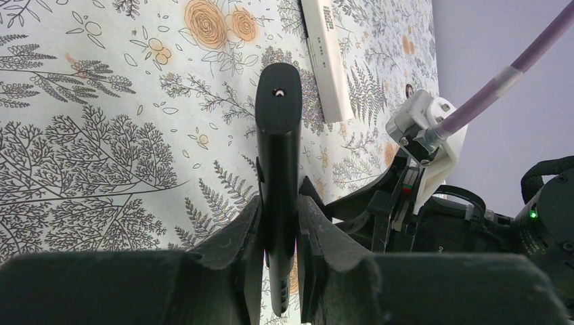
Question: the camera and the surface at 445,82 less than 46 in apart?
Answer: yes

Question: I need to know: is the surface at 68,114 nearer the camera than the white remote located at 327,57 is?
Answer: yes

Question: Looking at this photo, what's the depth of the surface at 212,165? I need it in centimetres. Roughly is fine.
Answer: 23 cm, roughly.

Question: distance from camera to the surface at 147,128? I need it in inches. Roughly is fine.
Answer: About 7 in.

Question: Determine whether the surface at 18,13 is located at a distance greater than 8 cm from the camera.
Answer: yes

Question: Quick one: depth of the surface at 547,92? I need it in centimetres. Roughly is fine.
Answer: 66 cm, roughly.

